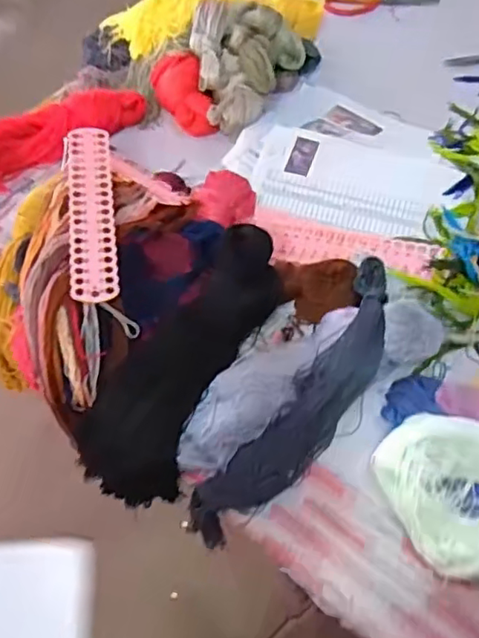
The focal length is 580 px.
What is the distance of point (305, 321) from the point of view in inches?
30.77

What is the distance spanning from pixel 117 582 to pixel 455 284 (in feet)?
2.646

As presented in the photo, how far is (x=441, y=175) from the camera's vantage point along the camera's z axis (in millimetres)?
867

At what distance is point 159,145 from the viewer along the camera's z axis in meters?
0.974

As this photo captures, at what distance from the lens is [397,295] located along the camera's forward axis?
29.67 inches

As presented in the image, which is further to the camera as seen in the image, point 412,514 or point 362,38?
point 362,38

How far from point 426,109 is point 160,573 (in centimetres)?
97.2

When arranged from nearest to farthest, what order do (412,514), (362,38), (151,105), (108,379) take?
(412,514), (108,379), (151,105), (362,38)

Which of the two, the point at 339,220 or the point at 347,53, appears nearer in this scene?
the point at 339,220

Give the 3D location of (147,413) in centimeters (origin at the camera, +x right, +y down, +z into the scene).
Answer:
(-11.2, 11.5, 69.3)

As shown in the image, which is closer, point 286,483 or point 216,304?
point 286,483

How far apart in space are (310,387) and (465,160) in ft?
1.530

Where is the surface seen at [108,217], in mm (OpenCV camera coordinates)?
(-175, -134, 770)

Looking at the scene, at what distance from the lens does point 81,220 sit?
0.757m

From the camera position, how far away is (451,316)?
778mm

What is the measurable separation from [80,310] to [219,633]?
742 millimetres

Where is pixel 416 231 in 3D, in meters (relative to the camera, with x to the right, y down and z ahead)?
(0.246, -0.121, 0.827)

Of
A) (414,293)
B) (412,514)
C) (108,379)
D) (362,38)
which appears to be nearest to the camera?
(412,514)

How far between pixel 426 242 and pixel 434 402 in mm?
241

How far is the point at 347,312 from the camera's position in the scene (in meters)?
0.725

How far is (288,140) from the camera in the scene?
0.912m

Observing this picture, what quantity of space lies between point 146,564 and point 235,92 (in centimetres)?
86.8

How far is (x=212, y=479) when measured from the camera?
2.193 ft
